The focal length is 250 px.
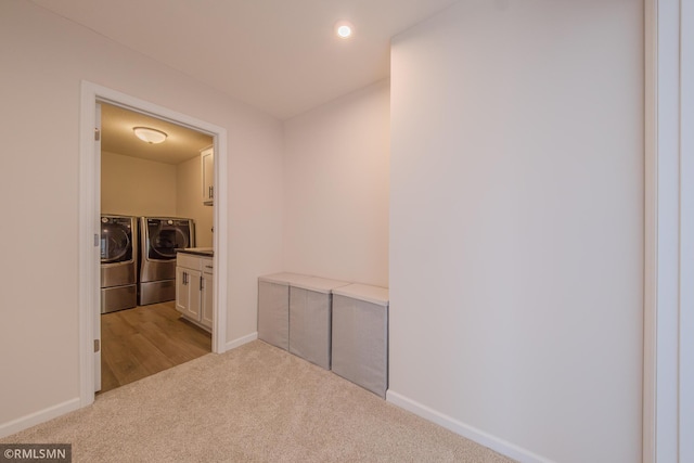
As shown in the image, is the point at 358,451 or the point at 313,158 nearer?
the point at 358,451

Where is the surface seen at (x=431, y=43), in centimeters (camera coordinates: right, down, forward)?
(53, -118, 157)

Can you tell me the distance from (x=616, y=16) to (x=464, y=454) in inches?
85.7

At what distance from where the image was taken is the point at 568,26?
117 cm

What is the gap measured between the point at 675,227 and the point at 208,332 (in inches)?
142

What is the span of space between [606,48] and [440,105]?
2.34ft

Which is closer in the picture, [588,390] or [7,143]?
[588,390]

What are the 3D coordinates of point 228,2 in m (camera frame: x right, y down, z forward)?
(-0.70, -1.34, 1.46)

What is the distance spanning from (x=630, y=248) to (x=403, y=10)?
5.62 feet

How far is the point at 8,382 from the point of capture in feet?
4.55

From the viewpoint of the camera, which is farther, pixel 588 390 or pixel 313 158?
pixel 313 158

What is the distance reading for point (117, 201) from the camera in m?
4.35

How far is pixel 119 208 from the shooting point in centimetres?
438

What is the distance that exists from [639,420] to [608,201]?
3.01 ft

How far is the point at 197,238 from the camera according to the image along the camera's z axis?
4.66 metres

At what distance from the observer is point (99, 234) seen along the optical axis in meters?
1.75

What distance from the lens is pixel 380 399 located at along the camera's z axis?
174 cm

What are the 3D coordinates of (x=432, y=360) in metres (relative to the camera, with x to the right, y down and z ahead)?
(0.53, 0.81, 1.56)

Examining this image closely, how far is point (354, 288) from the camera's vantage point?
211cm

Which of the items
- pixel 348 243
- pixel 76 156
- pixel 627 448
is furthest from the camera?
pixel 348 243

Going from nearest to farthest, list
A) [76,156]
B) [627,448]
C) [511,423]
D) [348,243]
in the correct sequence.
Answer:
1. [627,448]
2. [511,423]
3. [76,156]
4. [348,243]

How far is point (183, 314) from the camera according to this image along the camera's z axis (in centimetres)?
325

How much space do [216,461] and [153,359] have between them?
146 centimetres
